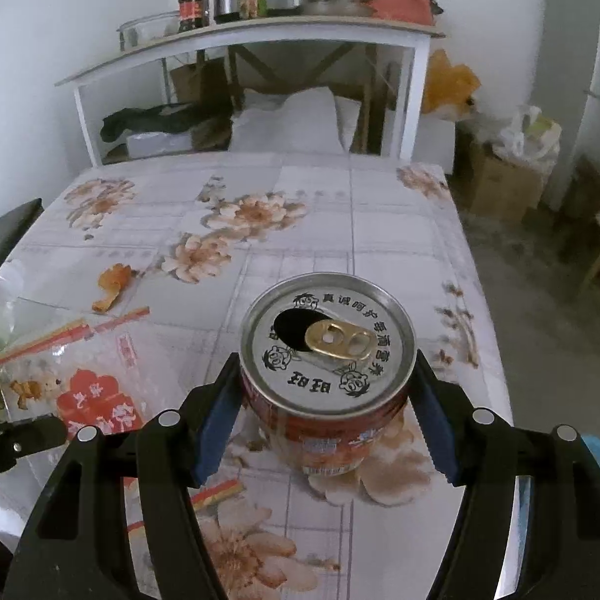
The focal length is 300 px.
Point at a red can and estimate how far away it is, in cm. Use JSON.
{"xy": [327, 354], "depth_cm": 9.1}
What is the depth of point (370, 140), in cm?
136.5
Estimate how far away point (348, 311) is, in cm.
10.5
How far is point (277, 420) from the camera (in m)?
0.085
